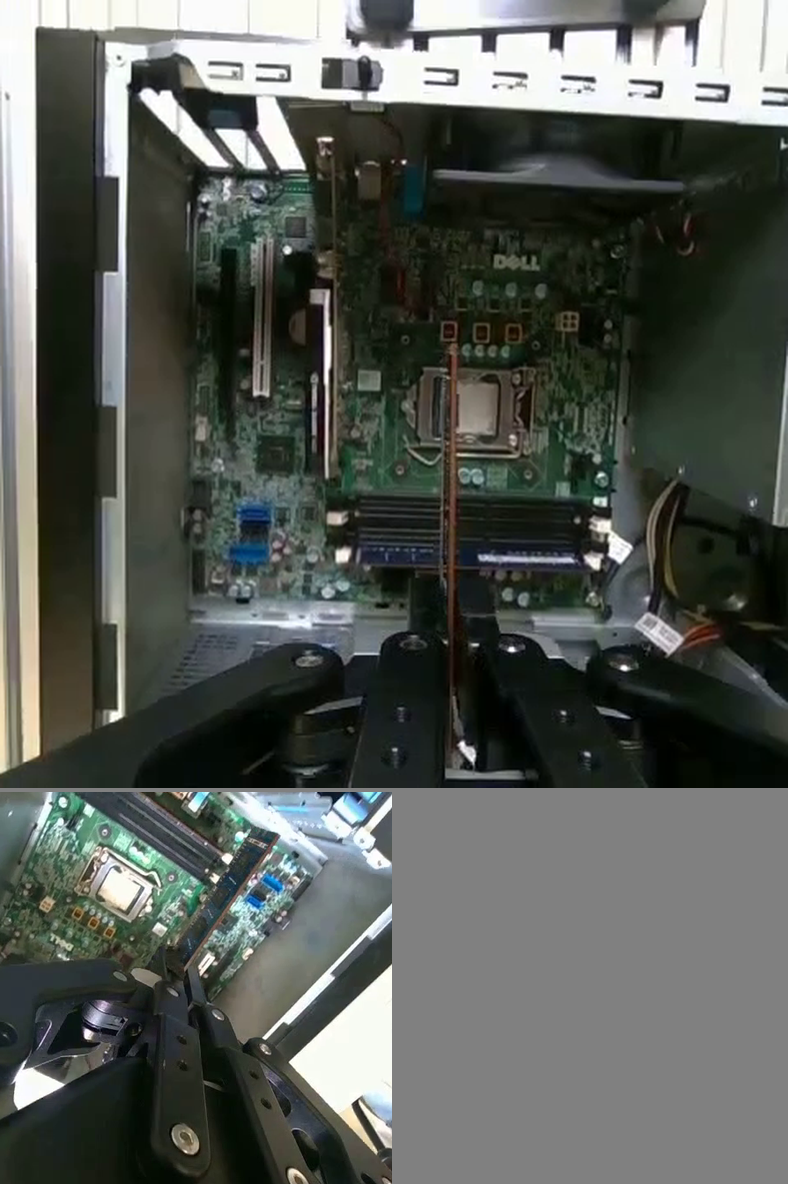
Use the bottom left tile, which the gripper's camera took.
- Give the depth of the point at (306,1013) relative to the camera. [m]
- 0.249 m
- How far does the ram @ (232,885) lie from the point of view of this shot, in m?
- 0.146 m
- In this image, which is closer: the point at (162,874) or the point at (69,1051)?
- the point at (69,1051)
- farther from camera: the point at (65,1094) or the point at (239,839)?
- the point at (239,839)
